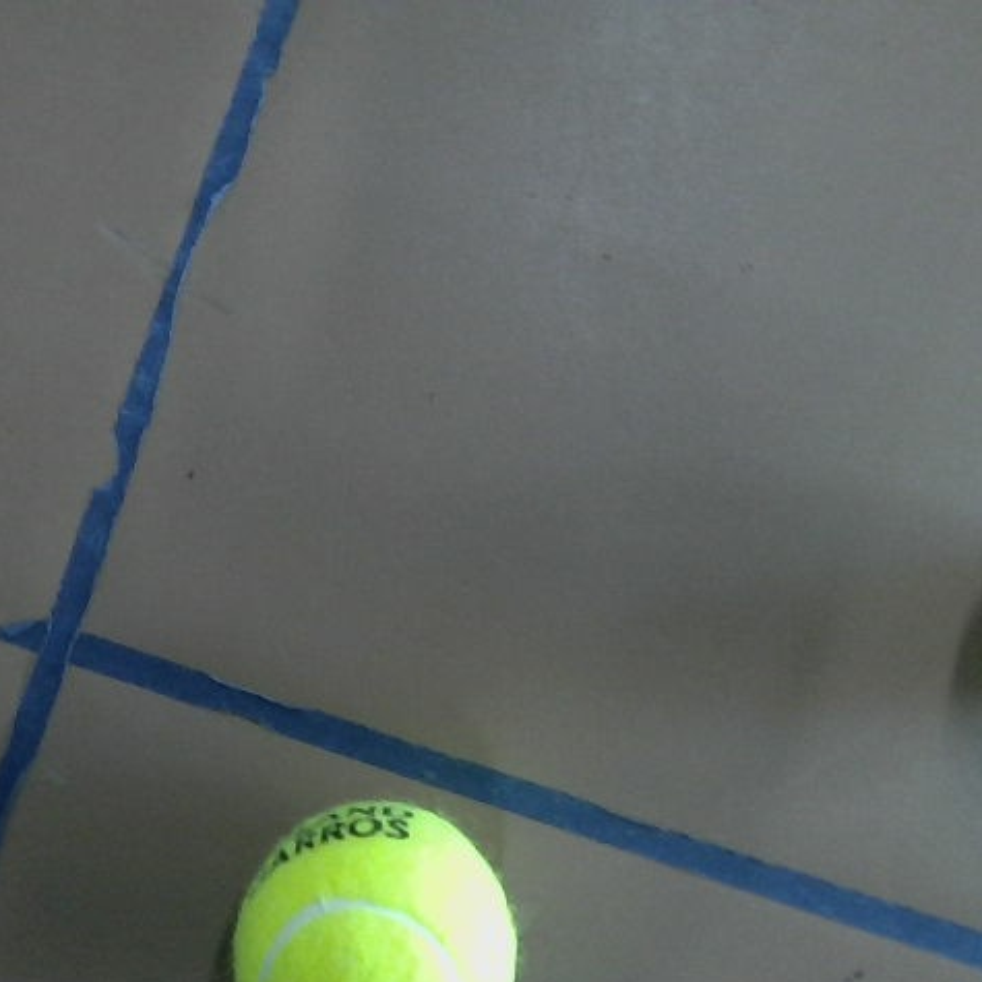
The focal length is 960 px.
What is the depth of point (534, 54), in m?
0.29
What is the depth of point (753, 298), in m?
0.28
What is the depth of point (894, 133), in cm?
28.2
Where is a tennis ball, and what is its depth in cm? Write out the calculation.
Position in the image: (375, 900)
Opposite edges: (247, 896), (503, 896)
Size in pixels = 503 - 247 = 256 px
True size: about 6.2 cm
Depth = focal length * true size / size in pixels = 960 * 6.2 / 256 = 23.2 cm
